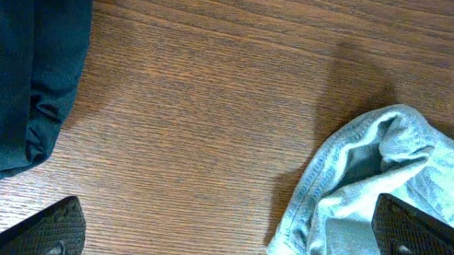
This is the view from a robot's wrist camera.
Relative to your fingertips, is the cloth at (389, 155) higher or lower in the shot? higher
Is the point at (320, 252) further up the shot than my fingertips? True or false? false
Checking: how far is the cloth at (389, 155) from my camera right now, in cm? roughly 14.7 centimeters
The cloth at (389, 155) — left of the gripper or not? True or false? false
